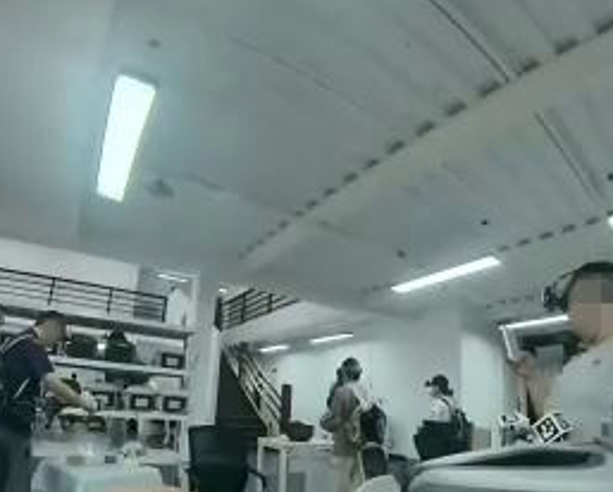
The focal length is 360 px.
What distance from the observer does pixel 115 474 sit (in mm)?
1790

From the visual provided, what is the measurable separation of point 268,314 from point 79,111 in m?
4.50

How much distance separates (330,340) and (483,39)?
4.93m

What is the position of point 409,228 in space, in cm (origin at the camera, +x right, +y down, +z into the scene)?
(98.7, -19.3, 349.5)

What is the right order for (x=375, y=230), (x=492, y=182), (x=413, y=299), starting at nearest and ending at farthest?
(x=492, y=182) < (x=375, y=230) < (x=413, y=299)

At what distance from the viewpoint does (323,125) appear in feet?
7.77

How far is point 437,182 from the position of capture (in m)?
2.82

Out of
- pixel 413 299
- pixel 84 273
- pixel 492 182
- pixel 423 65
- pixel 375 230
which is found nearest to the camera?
pixel 423 65

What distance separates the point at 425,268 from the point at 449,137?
93.87 inches

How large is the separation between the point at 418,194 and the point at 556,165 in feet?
3.55

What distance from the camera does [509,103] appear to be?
6.288ft

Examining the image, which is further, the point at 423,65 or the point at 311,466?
the point at 311,466

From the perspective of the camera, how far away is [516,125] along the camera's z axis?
77.33 inches

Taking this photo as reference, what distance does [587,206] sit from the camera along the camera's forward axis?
9.249 feet

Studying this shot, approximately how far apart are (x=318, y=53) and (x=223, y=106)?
0.67 m

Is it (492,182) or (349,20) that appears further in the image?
(492,182)

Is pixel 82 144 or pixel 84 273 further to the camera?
pixel 84 273

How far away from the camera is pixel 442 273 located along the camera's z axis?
11.180ft

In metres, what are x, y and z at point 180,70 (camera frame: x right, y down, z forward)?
(-0.676, -0.997, 1.937)

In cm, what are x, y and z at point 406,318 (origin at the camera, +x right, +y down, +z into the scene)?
(151.5, 104.9, 523.4)

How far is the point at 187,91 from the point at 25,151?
1347 millimetres

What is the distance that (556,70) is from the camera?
5.530ft

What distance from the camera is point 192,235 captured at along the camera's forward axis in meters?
3.75
